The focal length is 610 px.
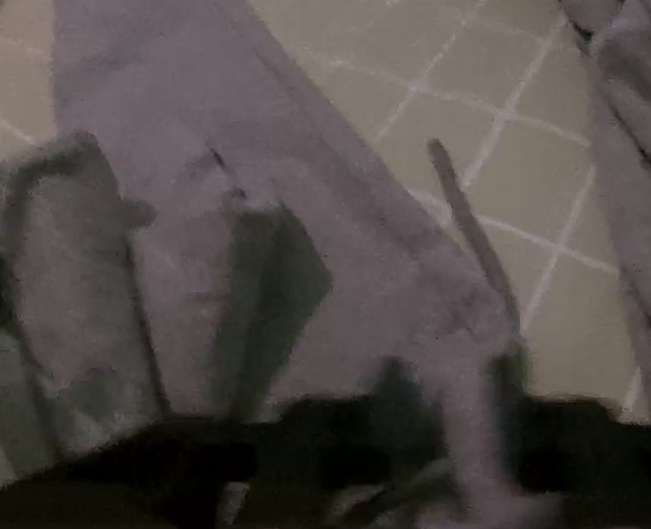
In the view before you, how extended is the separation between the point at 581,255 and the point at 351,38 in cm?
14.0

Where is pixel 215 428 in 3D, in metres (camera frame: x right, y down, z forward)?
(-0.017, 0.025, 0.089)

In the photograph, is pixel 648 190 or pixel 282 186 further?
pixel 282 186

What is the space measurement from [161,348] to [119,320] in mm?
20

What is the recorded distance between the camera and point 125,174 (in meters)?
0.237

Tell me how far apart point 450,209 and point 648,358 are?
0.080 metres

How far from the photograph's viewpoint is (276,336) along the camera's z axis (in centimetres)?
17.3

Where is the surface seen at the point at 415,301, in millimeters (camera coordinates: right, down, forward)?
(25, 10, 169)

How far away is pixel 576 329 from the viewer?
165mm

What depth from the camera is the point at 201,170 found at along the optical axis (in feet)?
0.749

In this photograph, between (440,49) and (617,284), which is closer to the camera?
(617,284)

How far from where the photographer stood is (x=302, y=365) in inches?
6.58

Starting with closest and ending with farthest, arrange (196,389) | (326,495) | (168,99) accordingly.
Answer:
(326,495), (196,389), (168,99)

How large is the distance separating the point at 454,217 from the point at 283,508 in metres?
0.143

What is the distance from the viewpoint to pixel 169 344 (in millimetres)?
167

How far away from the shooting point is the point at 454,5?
25.1 centimetres

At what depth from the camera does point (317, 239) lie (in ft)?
0.615

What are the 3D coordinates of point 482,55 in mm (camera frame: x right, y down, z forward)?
(62, -85, 231)

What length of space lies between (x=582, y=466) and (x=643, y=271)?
10.6 cm

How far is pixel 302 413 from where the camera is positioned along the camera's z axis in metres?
0.093

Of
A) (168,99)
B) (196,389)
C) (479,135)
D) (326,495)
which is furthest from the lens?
(168,99)

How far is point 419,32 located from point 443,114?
5.2 centimetres

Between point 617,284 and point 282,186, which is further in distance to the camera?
point 282,186
